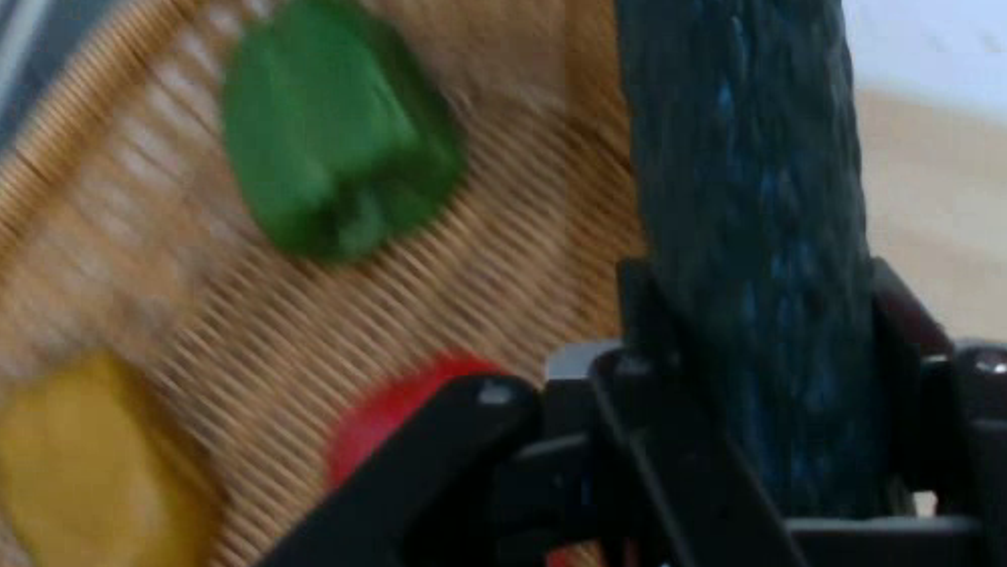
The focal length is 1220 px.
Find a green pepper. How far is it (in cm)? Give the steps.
Pixel: (336, 124)
Edges: (254, 23), (402, 235)
Span in the image = sqrt((402 - 254)**2 + (235 - 23)**2) = 259 px
Real span ~ 8.7 cm
Depth = focal length * real span / span in the image = 1220 * 8.7 / 259 = 41.0 cm
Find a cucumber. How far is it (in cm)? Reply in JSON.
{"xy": [733, 99], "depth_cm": 14.4}
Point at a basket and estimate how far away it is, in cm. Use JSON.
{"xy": [89, 239], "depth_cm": 43.0}
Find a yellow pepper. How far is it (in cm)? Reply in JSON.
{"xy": [97, 481], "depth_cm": 37.9}
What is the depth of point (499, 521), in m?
0.131
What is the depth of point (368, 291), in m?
0.432
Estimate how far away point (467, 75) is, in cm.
44.5
